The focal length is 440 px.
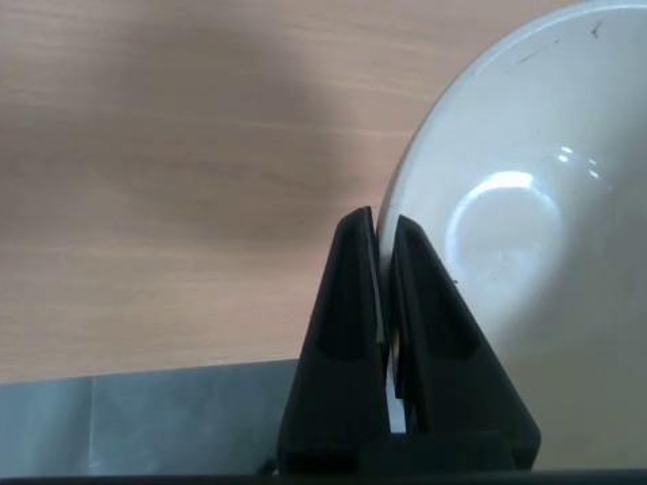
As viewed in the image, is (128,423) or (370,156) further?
(128,423)

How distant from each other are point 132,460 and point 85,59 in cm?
87.5

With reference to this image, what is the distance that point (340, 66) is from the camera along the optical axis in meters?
0.32

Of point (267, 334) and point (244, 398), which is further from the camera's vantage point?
point (244, 398)

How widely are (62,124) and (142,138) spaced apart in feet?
0.14

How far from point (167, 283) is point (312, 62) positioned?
178 millimetres

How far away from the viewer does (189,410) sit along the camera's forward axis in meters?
0.94

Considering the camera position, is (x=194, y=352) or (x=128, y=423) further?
(x=128, y=423)

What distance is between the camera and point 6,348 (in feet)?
0.80

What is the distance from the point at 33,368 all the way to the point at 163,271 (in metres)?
0.09

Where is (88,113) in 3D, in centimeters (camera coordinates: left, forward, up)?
(14.1, 27.1, 7.7)

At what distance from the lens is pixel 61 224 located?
10.24 inches

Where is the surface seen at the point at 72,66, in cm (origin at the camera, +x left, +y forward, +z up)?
(15.0, 27.1, 10.5)

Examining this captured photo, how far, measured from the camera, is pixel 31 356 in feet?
0.81

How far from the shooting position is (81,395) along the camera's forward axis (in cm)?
83.9

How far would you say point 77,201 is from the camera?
264mm

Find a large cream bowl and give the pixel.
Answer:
(604, 243)

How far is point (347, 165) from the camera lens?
0.31 metres
